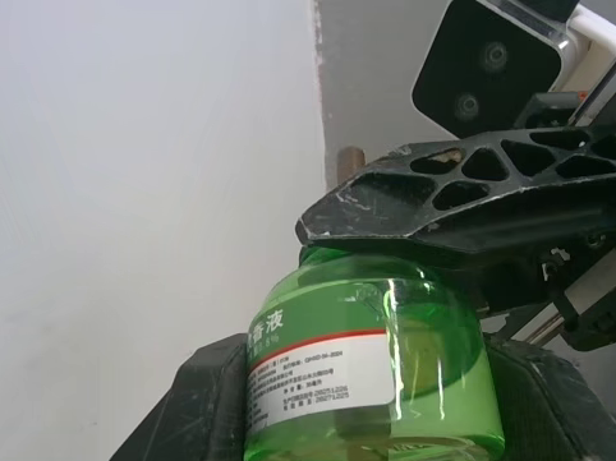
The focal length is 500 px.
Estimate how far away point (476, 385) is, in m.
0.08
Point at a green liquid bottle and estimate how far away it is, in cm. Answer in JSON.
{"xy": [367, 370], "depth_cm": 7.3}
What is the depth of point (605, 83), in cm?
10.5
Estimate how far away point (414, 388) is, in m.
0.07
